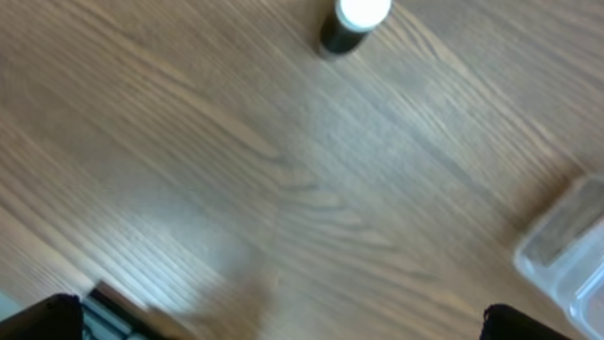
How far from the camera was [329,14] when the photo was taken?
34.7cm

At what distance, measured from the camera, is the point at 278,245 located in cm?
38.0

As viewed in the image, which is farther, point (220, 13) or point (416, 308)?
point (416, 308)

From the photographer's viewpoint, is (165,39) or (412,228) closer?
(165,39)

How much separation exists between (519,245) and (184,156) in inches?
12.22

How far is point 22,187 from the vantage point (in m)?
0.358

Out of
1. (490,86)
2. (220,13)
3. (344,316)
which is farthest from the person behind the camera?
(344,316)

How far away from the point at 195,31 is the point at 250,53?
0.163 ft

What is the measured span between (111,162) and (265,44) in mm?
170

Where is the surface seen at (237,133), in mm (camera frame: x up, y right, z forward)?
(32, -56, 362)

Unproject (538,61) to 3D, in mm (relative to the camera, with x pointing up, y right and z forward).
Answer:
(94, 203, 368)

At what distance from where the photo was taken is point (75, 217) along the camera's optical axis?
1.198 ft

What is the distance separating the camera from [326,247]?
0.383 m

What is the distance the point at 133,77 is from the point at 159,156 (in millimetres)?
70

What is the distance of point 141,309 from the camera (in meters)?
0.382

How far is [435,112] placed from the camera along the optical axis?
1.213ft

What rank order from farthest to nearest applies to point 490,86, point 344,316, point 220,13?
point 344,316, point 490,86, point 220,13

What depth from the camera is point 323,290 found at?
1.278 ft

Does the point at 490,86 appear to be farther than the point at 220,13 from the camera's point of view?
Yes

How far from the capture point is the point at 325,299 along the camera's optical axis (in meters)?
0.391

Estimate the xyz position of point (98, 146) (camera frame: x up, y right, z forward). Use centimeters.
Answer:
(2.1, -17.8, 35.7)

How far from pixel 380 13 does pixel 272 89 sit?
0.133m

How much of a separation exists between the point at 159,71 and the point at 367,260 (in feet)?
0.819
